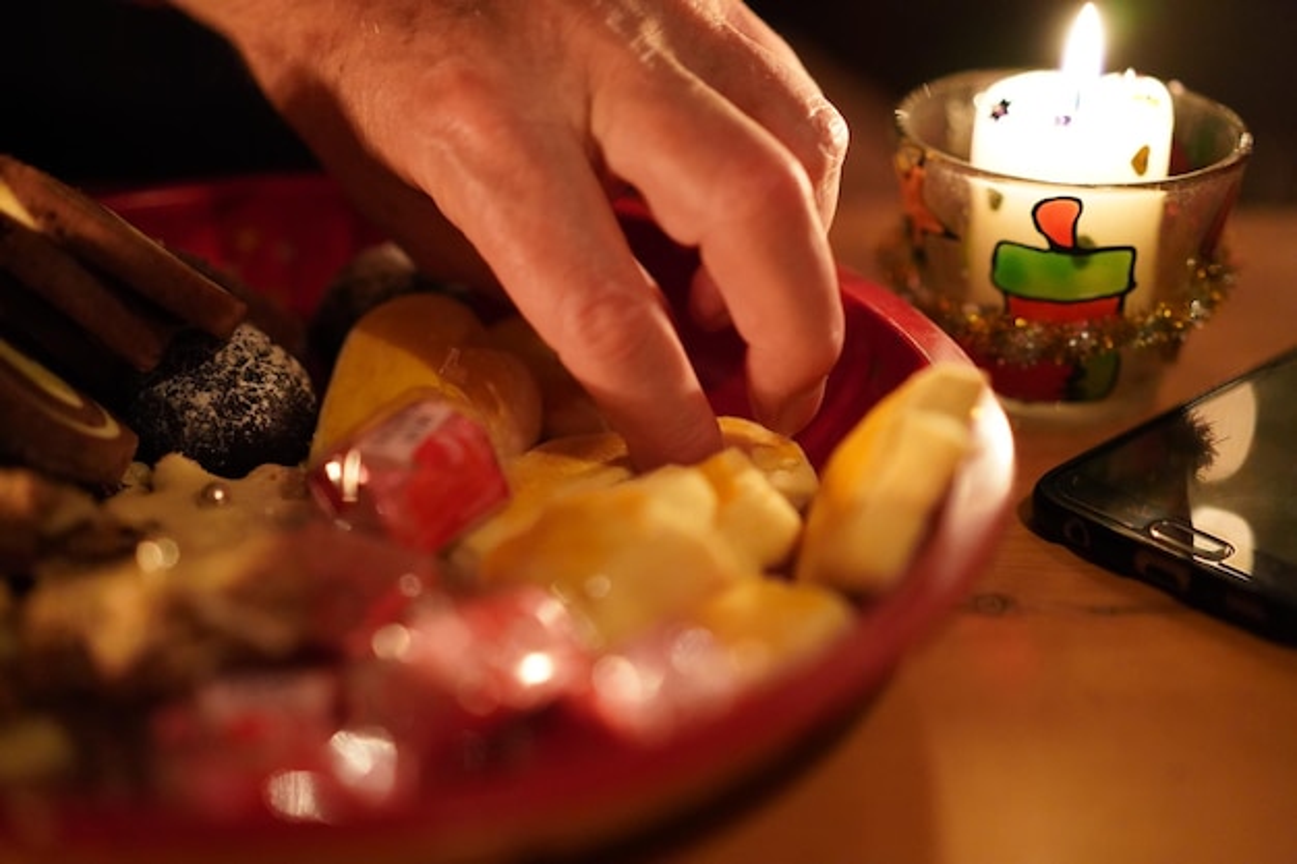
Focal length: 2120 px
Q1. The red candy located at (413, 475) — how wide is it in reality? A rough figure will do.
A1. Around 3 cm, I'd say.

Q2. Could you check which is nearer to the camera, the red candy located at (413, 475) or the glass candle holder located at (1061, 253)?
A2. The red candy, it seems.

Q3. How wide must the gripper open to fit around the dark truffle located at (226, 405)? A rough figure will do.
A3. That'd be about 3 cm.

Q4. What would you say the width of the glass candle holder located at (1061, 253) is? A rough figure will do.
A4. Somewhere near 8 cm.

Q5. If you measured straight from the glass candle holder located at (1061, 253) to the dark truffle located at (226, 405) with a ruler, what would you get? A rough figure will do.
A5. About 18 cm, straight-line.

